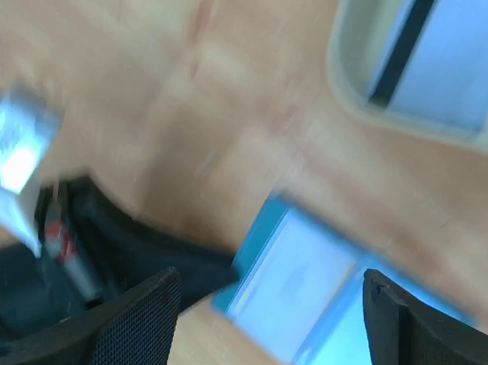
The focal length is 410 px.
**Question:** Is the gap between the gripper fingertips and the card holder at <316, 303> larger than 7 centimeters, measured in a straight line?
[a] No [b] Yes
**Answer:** b

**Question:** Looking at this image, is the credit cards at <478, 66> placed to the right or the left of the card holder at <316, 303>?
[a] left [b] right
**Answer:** b

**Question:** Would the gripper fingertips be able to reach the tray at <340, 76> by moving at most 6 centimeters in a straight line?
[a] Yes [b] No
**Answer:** b

